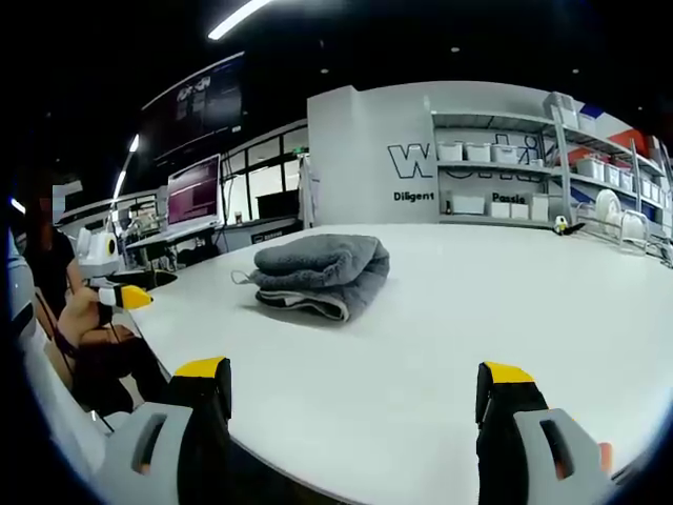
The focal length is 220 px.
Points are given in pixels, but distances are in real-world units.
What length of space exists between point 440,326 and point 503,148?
2.485 m

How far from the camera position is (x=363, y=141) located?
257.9 cm

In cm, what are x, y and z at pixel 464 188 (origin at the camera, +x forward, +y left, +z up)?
(237.8, -142.7, 91.9)

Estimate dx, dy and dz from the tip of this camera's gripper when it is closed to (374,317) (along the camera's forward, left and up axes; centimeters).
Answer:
(14.1, -2.1, -1.2)

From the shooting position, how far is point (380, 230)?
1002 mm

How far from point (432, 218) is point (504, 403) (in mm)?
2853

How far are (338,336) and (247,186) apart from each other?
495.9cm

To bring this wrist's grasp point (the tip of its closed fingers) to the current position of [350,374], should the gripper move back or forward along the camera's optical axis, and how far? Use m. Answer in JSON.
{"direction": "forward", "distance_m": 0.047}

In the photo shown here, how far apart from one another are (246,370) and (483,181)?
2.926 metres

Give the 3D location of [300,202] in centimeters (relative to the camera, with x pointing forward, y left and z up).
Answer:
(278.4, 63.6, 79.2)

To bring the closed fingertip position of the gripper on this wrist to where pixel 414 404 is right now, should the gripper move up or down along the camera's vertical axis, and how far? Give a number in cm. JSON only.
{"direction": "down", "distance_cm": 4.8}

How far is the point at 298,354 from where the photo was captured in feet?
0.673

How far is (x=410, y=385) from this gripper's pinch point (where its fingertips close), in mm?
63

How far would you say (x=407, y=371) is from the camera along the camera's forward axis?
0.555 feet

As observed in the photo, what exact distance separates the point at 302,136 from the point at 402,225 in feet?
11.161

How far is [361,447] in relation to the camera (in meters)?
0.103

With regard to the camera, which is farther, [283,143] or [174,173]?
[283,143]

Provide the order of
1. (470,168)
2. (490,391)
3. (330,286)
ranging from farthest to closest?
(470,168), (330,286), (490,391)

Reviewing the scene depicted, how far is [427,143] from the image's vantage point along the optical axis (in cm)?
239.8

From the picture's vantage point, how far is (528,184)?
1.981 metres

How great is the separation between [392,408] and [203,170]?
0.885 meters

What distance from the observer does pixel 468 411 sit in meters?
0.115

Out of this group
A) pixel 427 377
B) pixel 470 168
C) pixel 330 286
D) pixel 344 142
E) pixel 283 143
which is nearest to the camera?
pixel 427 377

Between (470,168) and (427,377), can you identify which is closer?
(427,377)

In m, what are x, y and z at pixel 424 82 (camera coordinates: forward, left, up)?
(2.128, -1.016, 2.436)

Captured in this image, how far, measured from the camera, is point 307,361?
7.67 inches

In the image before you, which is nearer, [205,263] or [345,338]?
[345,338]
